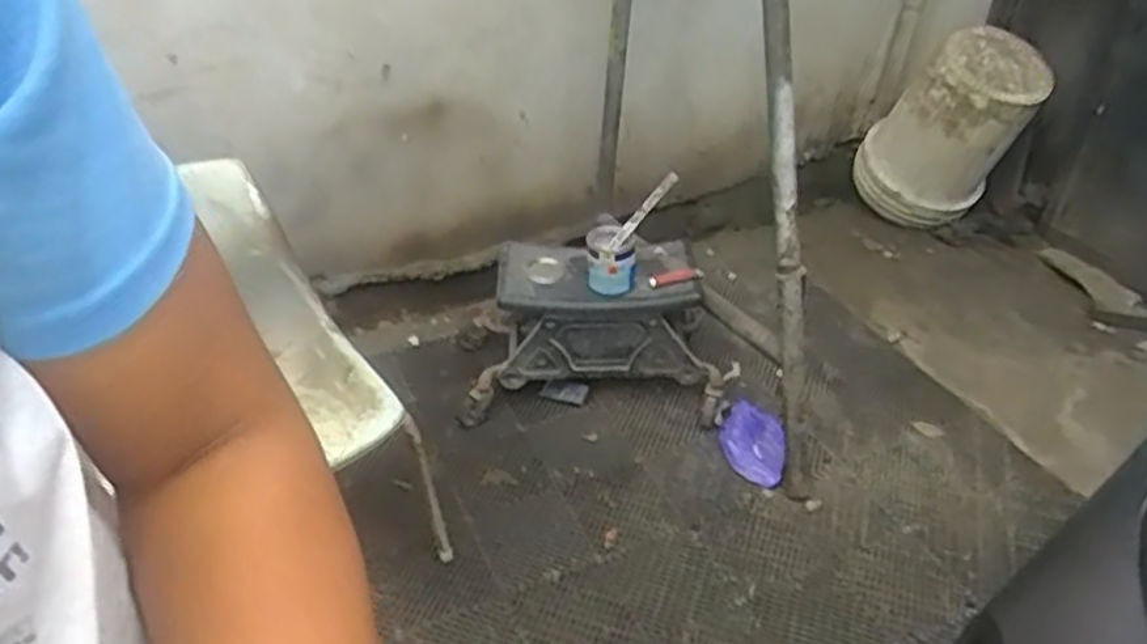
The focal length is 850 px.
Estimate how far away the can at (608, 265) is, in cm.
185.1
